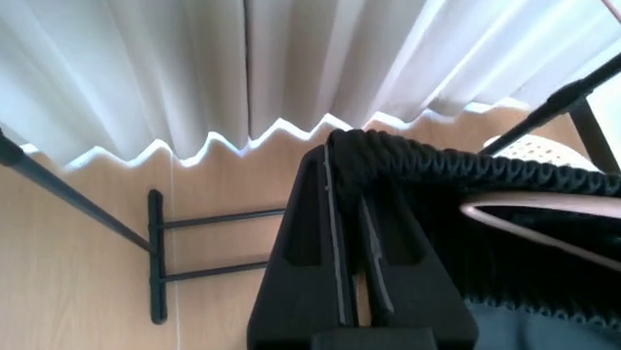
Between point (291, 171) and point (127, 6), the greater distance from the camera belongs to point (291, 171).
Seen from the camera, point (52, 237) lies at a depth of 111.6 centimetres.
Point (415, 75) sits 105.9 centimetres from the camera.
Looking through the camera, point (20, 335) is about 100.3 centimetres away.
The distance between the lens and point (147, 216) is 117.8 centimetres.
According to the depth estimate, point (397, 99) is 117.5 centimetres from the camera.
